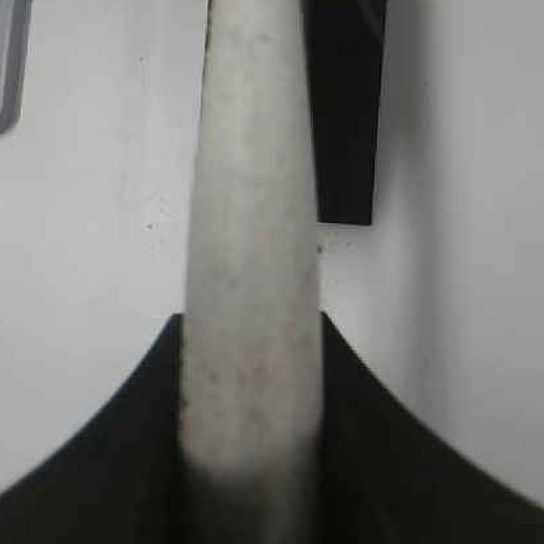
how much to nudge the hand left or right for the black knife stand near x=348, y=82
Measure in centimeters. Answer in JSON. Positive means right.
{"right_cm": 4.6}
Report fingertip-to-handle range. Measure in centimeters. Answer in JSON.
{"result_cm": 4.9}
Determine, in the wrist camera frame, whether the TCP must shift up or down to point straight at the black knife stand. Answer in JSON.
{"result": "up"}
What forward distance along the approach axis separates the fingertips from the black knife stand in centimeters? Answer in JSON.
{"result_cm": 17.9}
